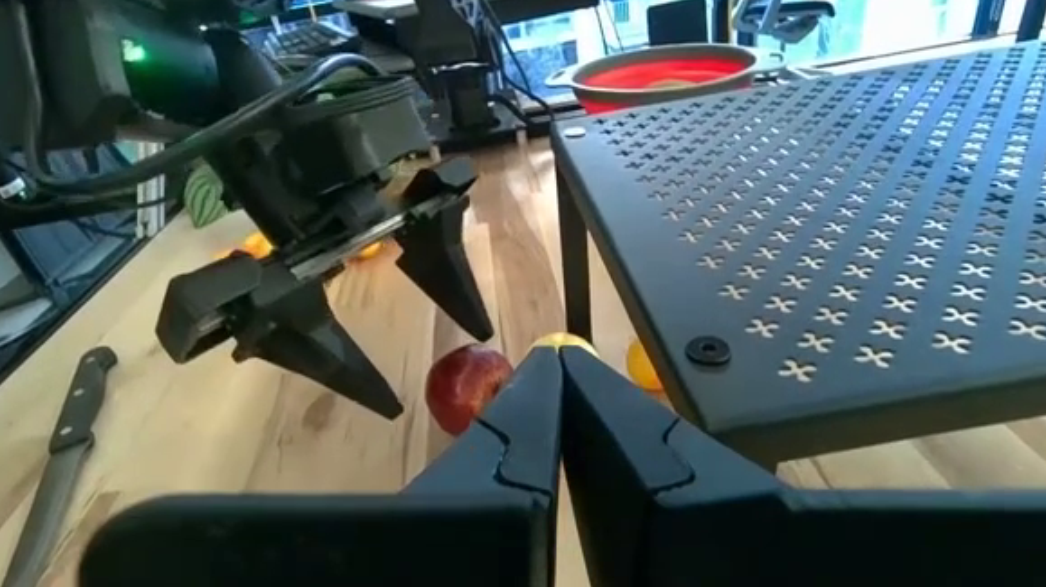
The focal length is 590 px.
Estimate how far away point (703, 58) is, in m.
0.694
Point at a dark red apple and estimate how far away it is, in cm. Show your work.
Pixel: (468, 376)
Edges: (433, 415), (493, 349)
Span in the image = sqrt((493 - 433)^2 + (415 - 349)^2) = 89 px
True span: about 4.4 cm
Distance = focal length * true span / span in the image = 590 * 4.4 / 89 = 29.2 cm
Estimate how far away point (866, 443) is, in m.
0.116
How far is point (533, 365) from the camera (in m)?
0.095
